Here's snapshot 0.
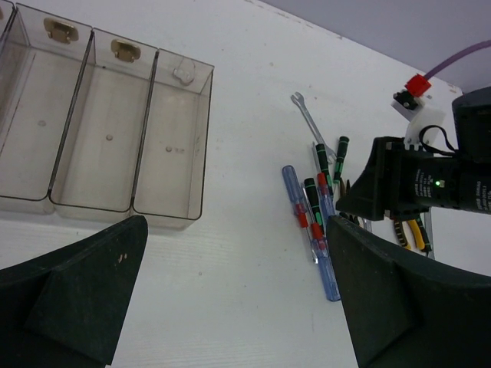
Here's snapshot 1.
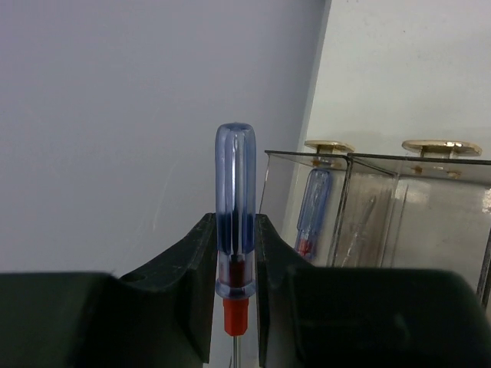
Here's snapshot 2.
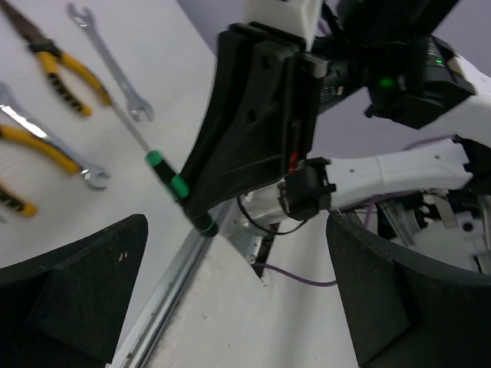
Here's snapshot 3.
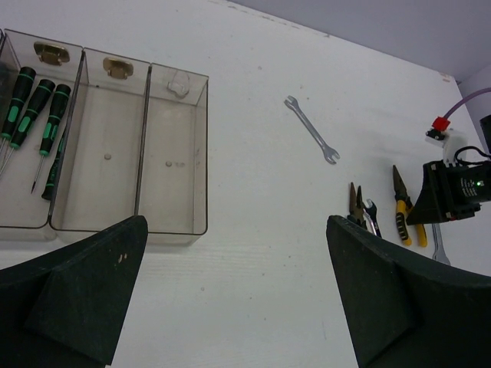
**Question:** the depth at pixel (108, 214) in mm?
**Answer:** It's roughly 356 mm from the lens.

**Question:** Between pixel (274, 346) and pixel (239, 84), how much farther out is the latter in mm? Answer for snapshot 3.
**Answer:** Approximately 137 mm.

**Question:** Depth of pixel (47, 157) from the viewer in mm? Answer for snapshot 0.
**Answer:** Looks like 350 mm.

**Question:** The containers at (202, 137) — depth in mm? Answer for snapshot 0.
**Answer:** Approximately 414 mm.

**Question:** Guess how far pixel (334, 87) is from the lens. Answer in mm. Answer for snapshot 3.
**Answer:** Roughly 615 mm.

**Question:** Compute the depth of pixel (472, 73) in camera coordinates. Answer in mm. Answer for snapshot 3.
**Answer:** Maybe 855 mm.

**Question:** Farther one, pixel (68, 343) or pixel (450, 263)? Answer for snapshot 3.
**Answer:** Pixel (450, 263) lies farther out.

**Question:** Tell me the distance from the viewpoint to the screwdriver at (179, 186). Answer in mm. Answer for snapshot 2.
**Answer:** The depth is 195 mm.

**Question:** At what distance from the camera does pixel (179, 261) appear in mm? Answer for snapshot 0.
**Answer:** Roughly 379 mm.

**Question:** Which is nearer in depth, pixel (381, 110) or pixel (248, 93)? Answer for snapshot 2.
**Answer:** Pixel (248, 93) is closest.

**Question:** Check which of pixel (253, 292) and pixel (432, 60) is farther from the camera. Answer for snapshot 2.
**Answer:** I think pixel (253, 292).

